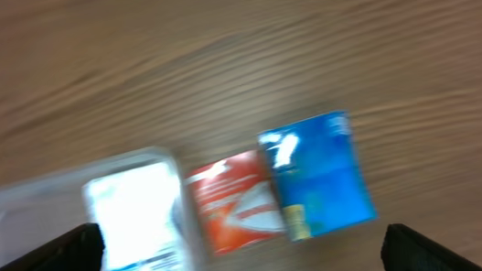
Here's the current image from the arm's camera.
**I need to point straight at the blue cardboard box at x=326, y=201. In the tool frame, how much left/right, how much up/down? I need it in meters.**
0.084 to the right and 0.110 down

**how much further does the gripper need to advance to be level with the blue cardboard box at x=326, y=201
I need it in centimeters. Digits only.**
16.2

